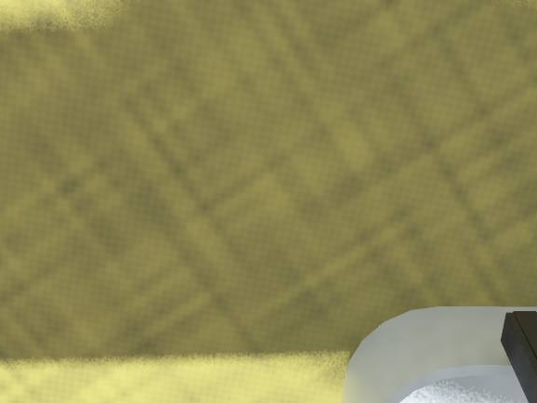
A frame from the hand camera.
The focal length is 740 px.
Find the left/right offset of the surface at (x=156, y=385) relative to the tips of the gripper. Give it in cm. left by 1 centimetre
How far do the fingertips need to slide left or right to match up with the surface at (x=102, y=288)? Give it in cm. left by 2 centimetres
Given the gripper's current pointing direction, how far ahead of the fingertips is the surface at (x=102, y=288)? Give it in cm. 2 centimetres
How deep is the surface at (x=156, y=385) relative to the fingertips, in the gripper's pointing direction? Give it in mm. 17 millimetres
